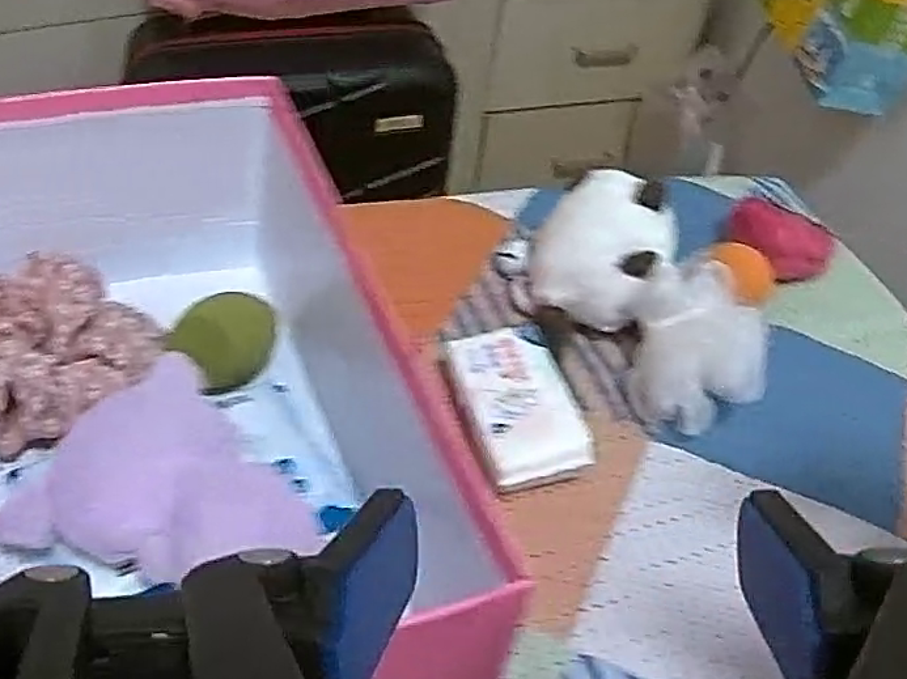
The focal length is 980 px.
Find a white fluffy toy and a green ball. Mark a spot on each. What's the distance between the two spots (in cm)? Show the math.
White fluffy toy: at (708, 340), depth ~ 44.7 cm
Green ball: at (227, 334), depth ~ 39.8 cm
Gap in the image plane ~ 20.9 cm
Depth gap = 44.7 - 39.8 = 4.9 cm
Total distance = sqrt(gap in the image plane**2 + depth gap**2) = sqrt(20.9**2 + 4.9**2) = 21.5 cm
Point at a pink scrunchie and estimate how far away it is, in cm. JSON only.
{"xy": [34, 353], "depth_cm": 35.1}
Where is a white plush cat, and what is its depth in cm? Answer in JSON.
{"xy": [610, 249], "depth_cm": 46.8}
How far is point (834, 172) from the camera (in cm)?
122.9
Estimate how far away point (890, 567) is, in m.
0.102
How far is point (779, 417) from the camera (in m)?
0.471
